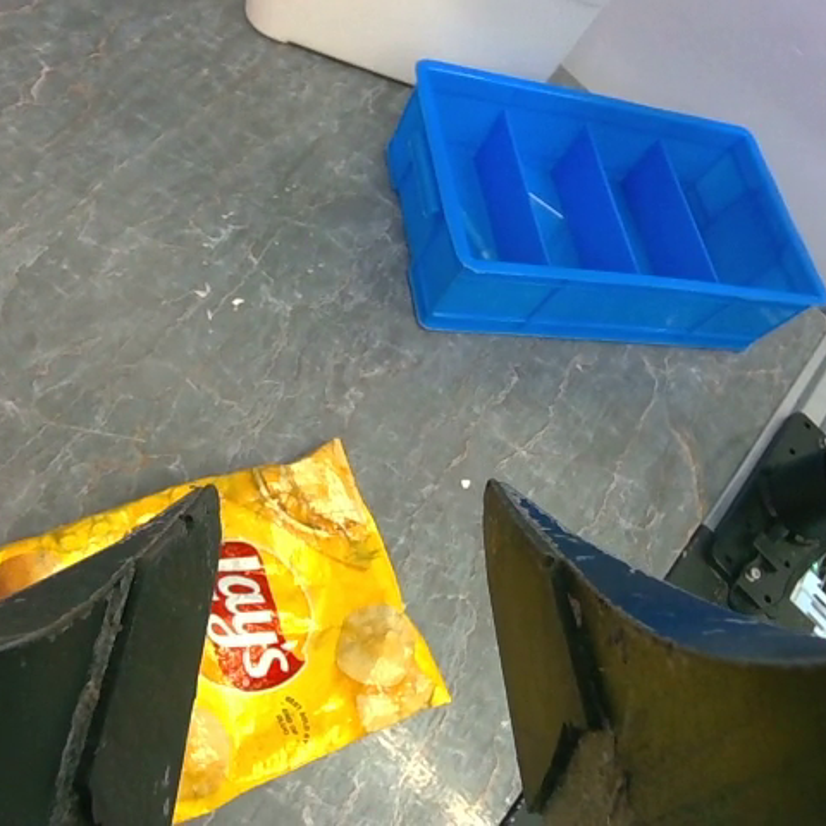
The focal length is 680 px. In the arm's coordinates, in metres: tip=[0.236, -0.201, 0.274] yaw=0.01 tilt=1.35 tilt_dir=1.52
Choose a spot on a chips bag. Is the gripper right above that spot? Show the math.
Chips bag: pixel (317, 661)
Spot straight below the gripper: (226, 657)
Error right in the image ≈ 0.051 m
Error up in the image ≈ 0.000 m
Image right, in the arm's axes = (cos(yaw), sin(yaw)) = (cos(0.01), sin(0.01)) = (1.000, 0.010)
Image up, in the arm's axes = (-sin(yaw), cos(yaw)) = (-0.010, 1.000)
Move = error right × image right + error up × image up = 0.051 × (1.000, 0.010) + 0.000 × (-0.010, 1.000) = (0.051, 0.001) m
New position = tip + move = (0.236, -0.201) + (0.051, 0.001) = (0.287, -0.200) m
Distance to move = √(0.051² + 0.001²) = 0.051 m
Lined up (within 0.02 m)? 0.051 ≥ 0.02, so no
